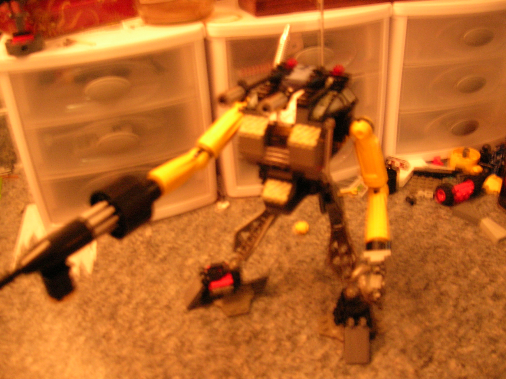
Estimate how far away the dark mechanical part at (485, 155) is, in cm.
54.7
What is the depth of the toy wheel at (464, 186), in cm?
48.6
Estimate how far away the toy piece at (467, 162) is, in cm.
54.6
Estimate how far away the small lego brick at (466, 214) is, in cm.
45.9
